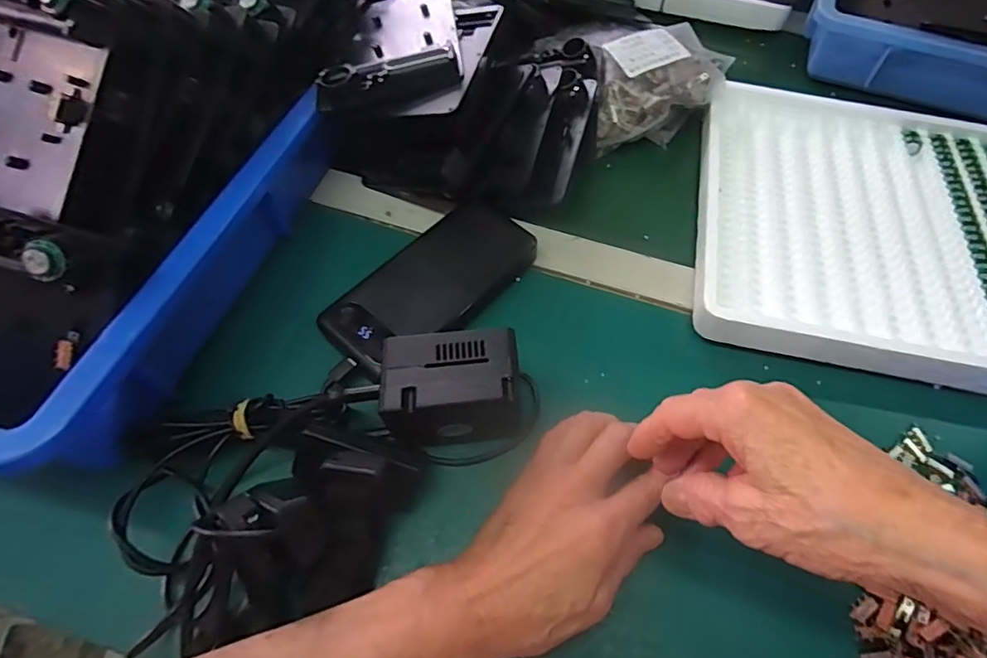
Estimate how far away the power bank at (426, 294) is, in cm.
39.1
